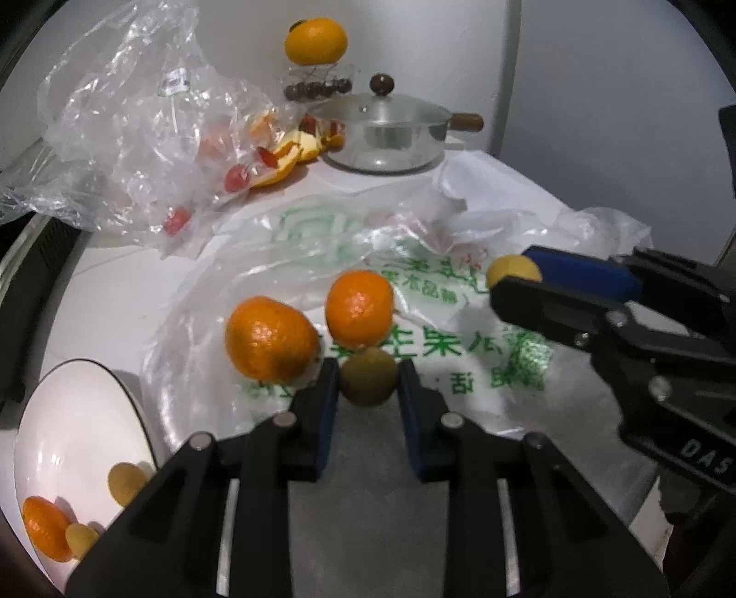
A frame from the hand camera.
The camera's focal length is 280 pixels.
<question>So how far away from us is point (x=252, y=146) in this picture? Answer in centimeters. Number only.</question>
<answer>23.6</answer>
<question>Depth-wise, point (x=567, y=127) or point (x=236, y=132): which comes first?</question>
<answer>point (x=236, y=132)</answer>
<question>Quick one: depth of point (x=191, y=261)? Answer in centimeters. Number only.</question>
<answer>20.1</answer>
<question>What's the z-distance of point (x=368, y=310) from the camera? Answer in centimeters. Number only.</question>
<answer>12.9</answer>
